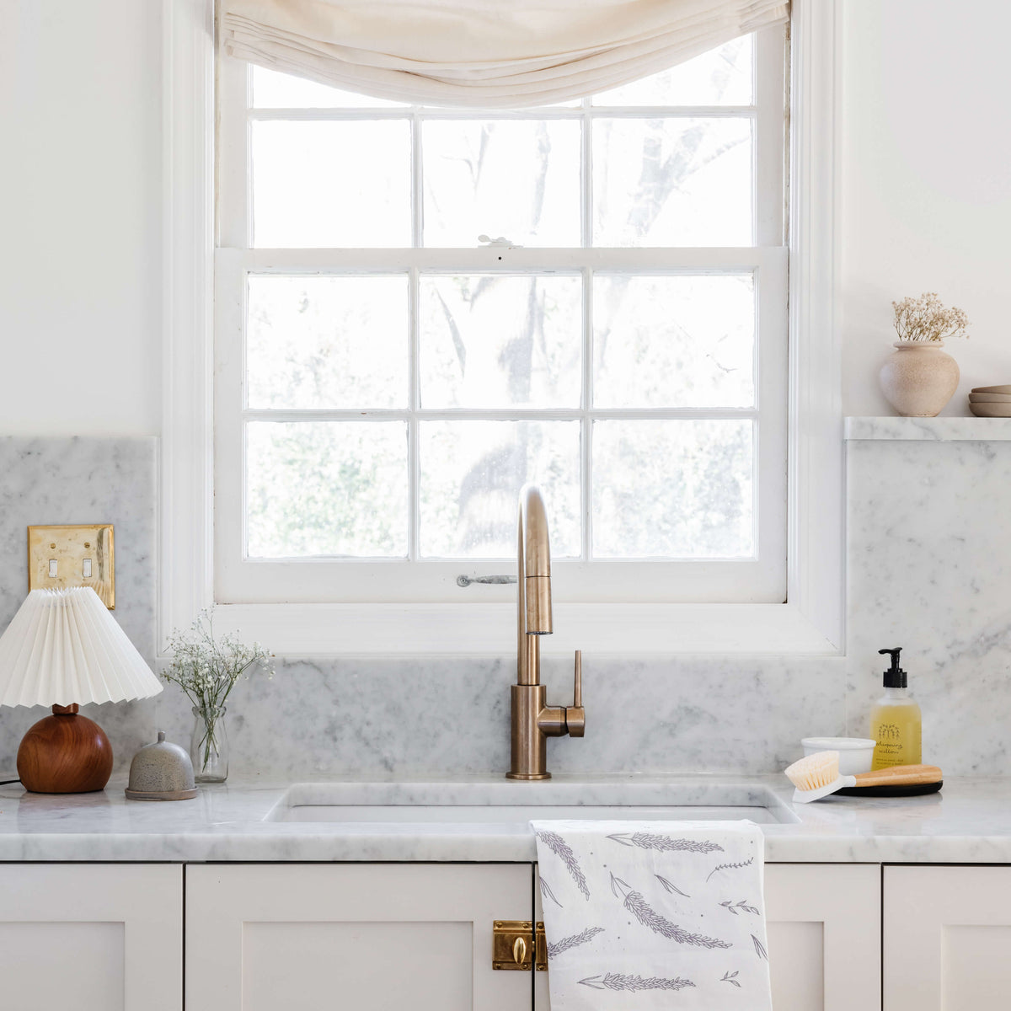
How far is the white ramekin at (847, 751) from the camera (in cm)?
165.2
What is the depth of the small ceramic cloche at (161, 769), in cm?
157.4
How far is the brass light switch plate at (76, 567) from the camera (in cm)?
183.0
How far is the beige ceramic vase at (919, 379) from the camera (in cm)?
177.0
